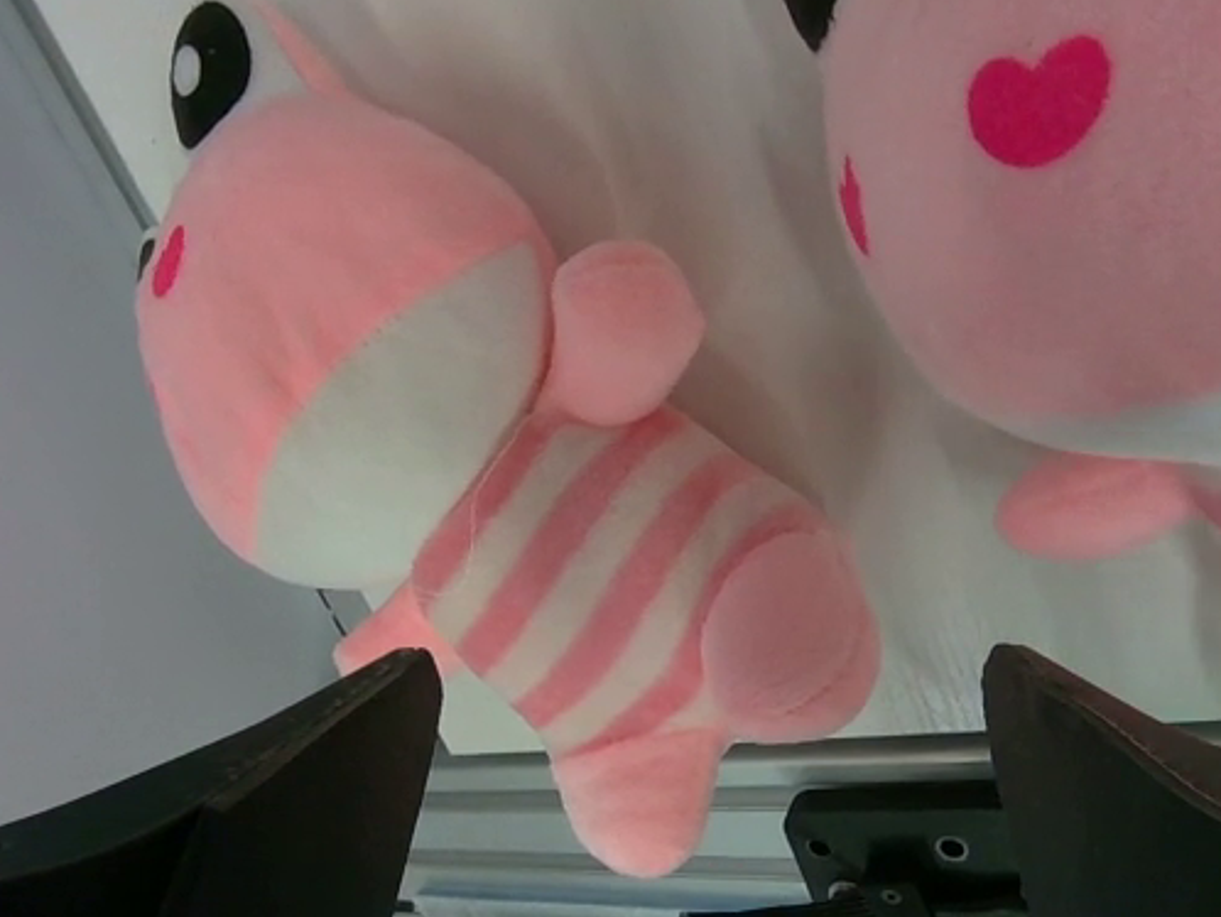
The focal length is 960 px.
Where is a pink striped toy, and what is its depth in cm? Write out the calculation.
Location: (413, 408)
Edges: (168, 211), (849, 717)
Apparent span = sqrt((849 - 168)**2 + (717 - 211)**2) = 848 px
True span ~ 16.3 cm
Distance from the camera = focal length * true span / apparent span = 960 * 16.3 / 848 = 18.5 cm
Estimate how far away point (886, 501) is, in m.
0.232
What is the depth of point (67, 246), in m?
0.316
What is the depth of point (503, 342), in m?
0.184
